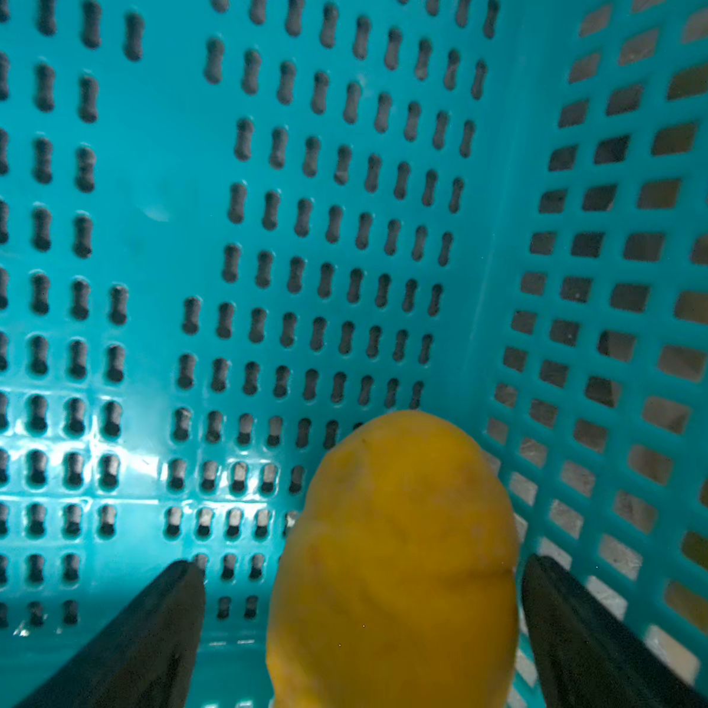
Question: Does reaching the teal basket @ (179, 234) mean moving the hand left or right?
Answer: Should be left.

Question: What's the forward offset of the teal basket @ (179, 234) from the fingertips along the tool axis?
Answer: About 4.4 cm.

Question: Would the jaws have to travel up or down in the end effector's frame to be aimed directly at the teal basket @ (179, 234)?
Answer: Shift up.

